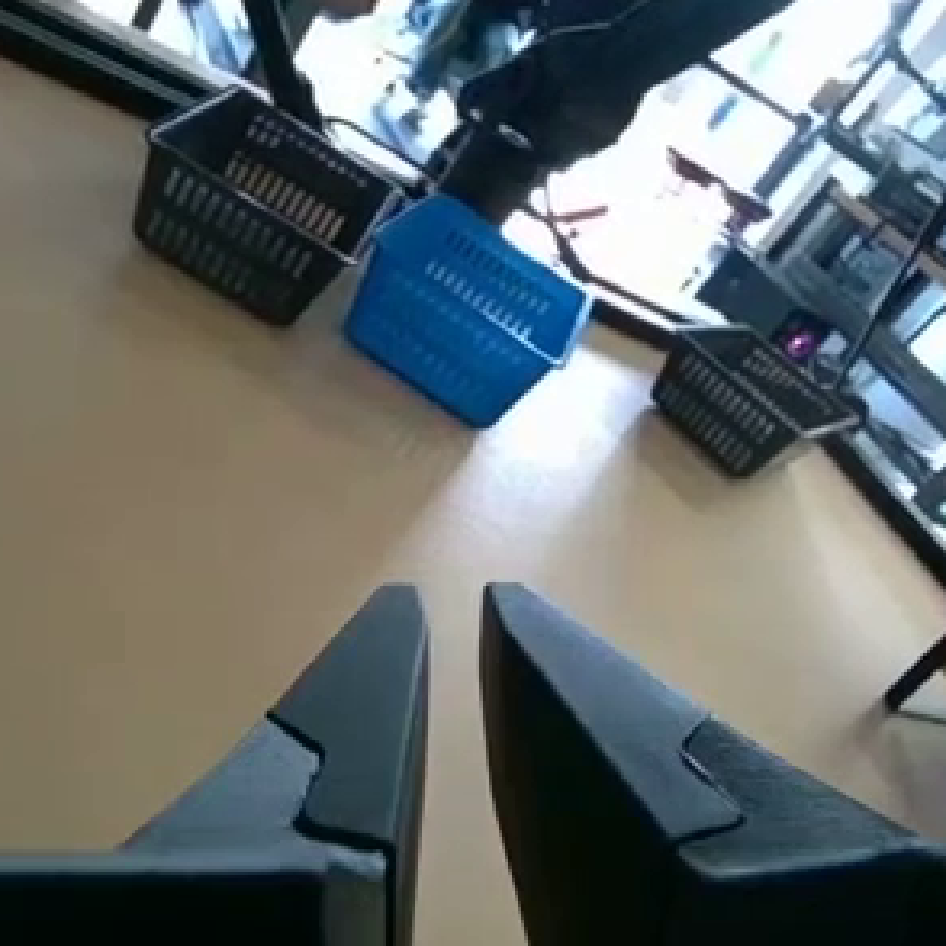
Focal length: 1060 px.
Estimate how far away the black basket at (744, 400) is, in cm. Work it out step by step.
Real size ≈ 10.6 cm
Edge pixels: (669, 352), (804, 446)
Size in the image = √((804 − 669)² + (446 − 352)²) = 165 px
Depth = focal length × real size / size in the image = 1060 × 10.6 / 165 = 68.1 cm
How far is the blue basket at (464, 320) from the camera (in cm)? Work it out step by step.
Real size ≈ 10.0 cm
Edge pixels: (375, 253), (548, 371)
Size in the image = √((548 − 375)² + (371 − 253)²) = 209 px
Depth = focal length × real size / size in the image = 1060 × 10.0 / 209 = 50.7 cm
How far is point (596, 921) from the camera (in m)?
0.073
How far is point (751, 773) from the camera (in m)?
0.068
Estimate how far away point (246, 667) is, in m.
0.315
